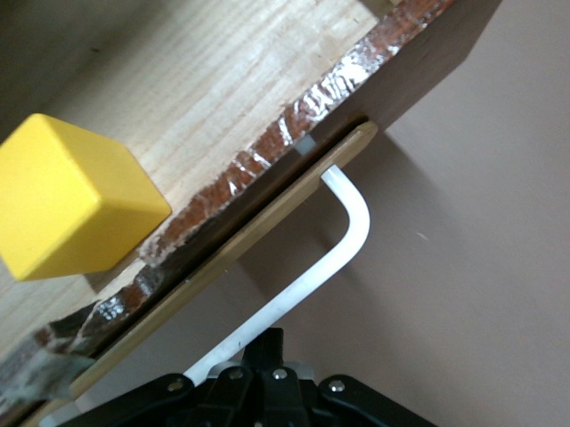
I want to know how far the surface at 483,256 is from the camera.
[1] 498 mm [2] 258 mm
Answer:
[2] 258 mm
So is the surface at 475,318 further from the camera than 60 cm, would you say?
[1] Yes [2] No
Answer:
[2] No
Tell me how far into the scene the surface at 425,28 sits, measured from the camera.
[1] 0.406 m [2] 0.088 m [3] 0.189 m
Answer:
[2] 0.088 m
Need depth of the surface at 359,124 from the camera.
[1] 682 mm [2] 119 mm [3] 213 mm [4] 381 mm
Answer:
[2] 119 mm
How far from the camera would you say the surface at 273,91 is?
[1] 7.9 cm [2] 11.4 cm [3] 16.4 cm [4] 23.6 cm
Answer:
[3] 16.4 cm
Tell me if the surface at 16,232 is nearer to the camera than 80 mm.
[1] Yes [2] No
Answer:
[2] No
